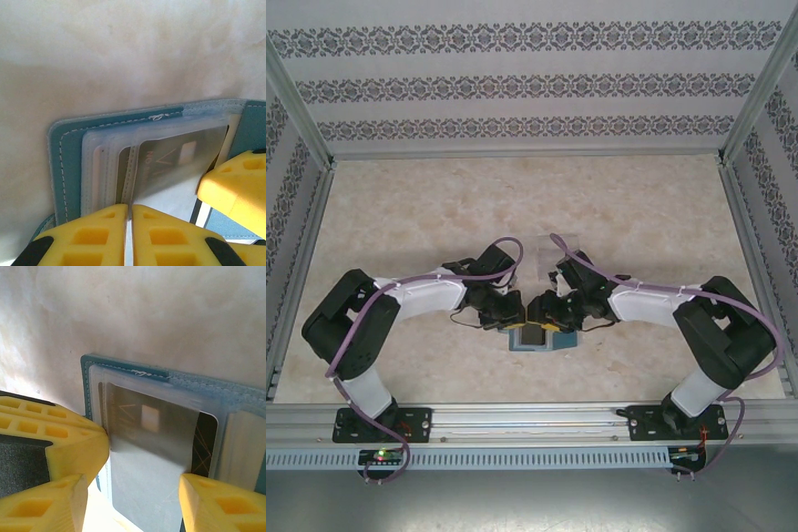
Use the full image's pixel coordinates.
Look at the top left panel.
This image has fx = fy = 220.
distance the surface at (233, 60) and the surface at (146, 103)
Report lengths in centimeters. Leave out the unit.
5.3
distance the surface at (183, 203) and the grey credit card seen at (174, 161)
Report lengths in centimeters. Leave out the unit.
3.6
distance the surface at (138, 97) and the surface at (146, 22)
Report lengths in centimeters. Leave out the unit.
2.7
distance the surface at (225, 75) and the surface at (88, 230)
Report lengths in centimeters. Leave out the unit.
9.5
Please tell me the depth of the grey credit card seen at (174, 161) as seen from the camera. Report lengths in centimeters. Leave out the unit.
10.4
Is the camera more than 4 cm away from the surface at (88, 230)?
Yes.
